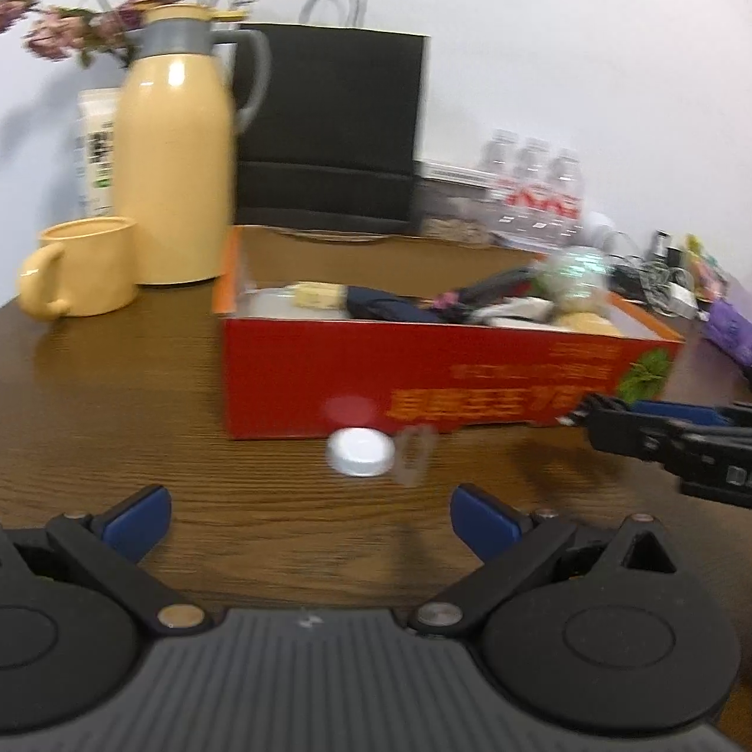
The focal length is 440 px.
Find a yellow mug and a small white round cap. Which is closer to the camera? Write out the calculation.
Yellow mug: at (83, 271), depth ≈ 34.5 cm
Small white round cap: at (359, 452), depth ≈ 21.7 cm
Compare the depths: 21.7 < 34.5
Closer to the camera: small white round cap
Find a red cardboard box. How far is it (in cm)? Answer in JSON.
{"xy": [293, 377], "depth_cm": 21.4}
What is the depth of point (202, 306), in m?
0.40
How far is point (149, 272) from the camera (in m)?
0.43
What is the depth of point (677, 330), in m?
0.52
